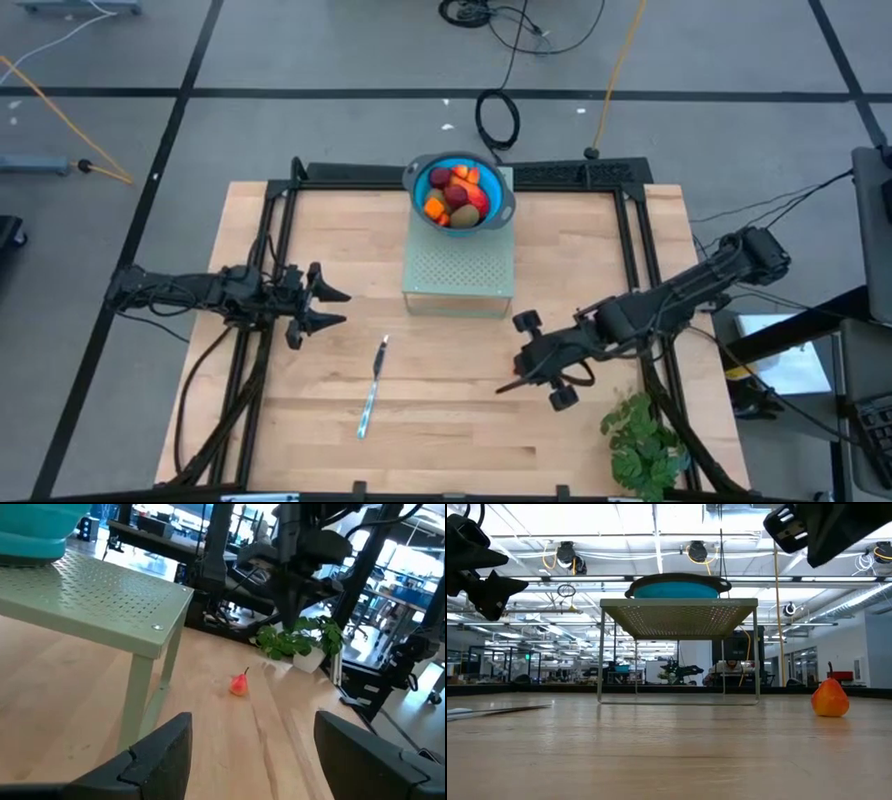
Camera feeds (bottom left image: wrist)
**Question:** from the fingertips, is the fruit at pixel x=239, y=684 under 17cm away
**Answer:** No

